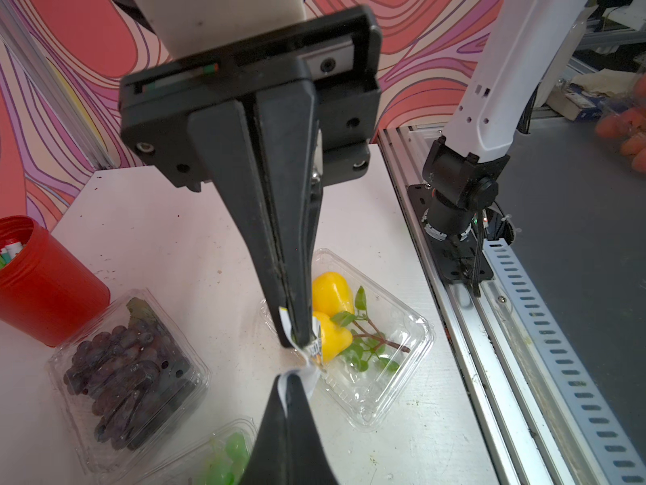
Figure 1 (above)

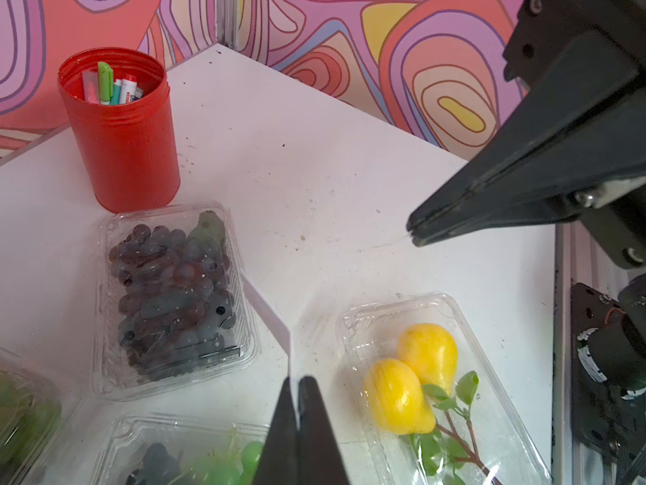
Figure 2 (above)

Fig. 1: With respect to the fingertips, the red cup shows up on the left side of the frame.
